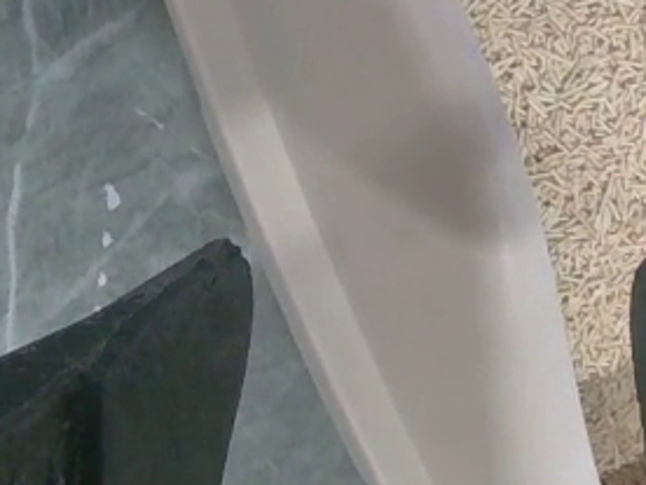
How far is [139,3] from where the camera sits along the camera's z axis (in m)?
0.265

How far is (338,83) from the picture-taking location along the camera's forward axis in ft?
0.657

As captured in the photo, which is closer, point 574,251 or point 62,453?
point 62,453

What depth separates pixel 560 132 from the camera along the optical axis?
0.297m

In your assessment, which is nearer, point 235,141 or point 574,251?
point 235,141

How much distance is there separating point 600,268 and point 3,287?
169 millimetres

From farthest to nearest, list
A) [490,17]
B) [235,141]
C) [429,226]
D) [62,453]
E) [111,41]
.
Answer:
[490,17] → [111,41] → [235,141] → [429,226] → [62,453]

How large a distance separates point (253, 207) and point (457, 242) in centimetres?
5.7

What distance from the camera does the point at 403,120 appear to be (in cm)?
18.9

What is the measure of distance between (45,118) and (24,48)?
0.059ft

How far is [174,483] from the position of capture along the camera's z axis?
0.119 meters

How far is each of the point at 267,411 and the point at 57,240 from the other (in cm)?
7.6

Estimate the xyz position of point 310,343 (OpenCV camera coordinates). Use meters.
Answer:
(-0.002, 0.023, 0.242)

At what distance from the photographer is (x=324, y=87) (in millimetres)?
205

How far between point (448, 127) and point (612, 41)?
138mm

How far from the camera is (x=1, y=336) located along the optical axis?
270 mm

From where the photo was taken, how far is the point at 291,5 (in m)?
0.200

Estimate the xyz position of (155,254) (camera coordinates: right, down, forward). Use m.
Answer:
(-0.043, 0.002, 0.279)

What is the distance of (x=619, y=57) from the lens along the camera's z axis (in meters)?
0.299

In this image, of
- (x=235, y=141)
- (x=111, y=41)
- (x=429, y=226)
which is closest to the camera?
(x=429, y=226)

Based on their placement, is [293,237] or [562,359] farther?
[293,237]

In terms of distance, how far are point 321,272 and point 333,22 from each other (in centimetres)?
6.6

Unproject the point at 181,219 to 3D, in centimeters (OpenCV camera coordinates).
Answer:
(-3.7, -0.7, 27.9)
